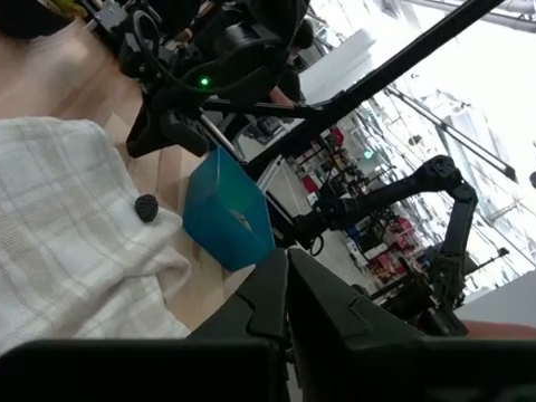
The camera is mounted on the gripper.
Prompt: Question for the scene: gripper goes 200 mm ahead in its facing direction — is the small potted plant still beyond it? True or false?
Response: True.

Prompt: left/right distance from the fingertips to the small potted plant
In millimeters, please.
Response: 263 left

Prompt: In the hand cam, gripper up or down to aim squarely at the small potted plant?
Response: up

